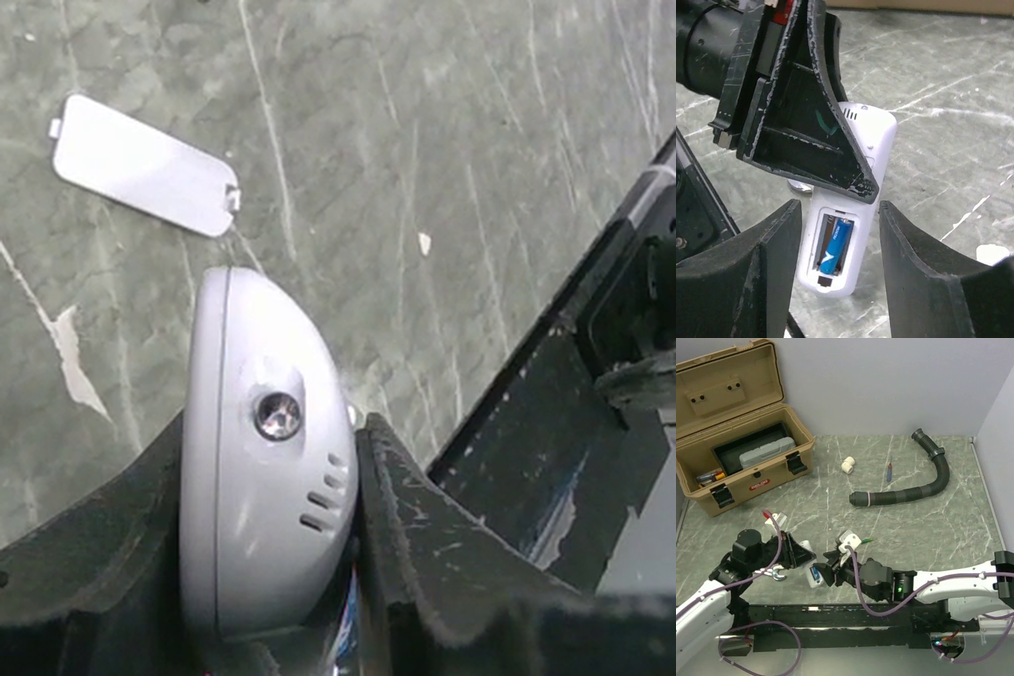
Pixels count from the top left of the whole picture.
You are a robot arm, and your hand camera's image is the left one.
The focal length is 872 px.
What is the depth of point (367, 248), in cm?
34.5
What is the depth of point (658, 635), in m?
0.033
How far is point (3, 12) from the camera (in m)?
0.242
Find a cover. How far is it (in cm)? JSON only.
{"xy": [145, 168], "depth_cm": 26.6}
